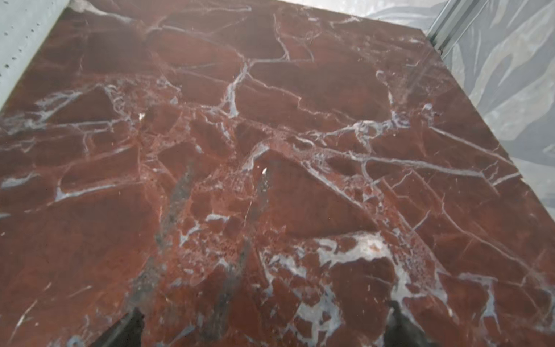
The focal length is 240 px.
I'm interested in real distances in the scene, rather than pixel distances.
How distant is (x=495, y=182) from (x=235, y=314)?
0.246 meters

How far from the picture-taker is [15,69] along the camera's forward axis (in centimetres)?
16.3

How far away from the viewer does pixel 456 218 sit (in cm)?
19.7

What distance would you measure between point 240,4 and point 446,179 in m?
0.299

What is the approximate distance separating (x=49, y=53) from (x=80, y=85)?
0.050 m

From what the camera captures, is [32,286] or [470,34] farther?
[470,34]

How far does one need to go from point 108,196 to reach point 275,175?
109 millimetres

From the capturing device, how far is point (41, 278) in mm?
112

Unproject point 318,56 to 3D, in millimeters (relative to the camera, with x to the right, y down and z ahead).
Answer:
(45, -124, 287)

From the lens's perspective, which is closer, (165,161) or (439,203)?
(165,161)

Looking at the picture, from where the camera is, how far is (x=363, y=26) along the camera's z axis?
1.166 ft

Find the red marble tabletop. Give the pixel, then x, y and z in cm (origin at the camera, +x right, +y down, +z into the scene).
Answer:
(297,134), at (1.6, -3.0, 20.8)

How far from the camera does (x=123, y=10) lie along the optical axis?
25.6 centimetres

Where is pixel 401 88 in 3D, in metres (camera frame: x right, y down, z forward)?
(0.135, -0.087, 0.285)

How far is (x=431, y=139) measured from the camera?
245 mm

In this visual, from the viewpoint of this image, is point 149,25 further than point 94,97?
Yes

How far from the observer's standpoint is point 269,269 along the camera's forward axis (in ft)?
0.461

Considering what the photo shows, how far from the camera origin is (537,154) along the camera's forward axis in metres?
0.306
